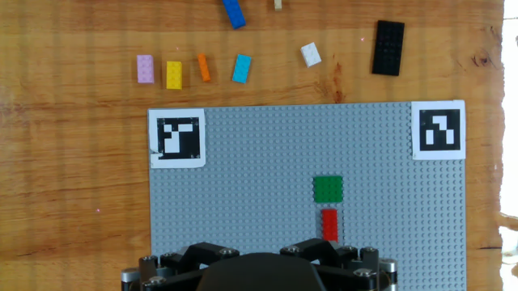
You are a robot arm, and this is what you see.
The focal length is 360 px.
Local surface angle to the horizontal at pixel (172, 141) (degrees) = 1
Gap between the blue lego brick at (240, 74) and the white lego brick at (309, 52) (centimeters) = 6.2
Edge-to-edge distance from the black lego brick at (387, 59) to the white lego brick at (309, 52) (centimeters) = 6.3
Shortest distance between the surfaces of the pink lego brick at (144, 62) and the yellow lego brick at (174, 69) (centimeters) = 1.5
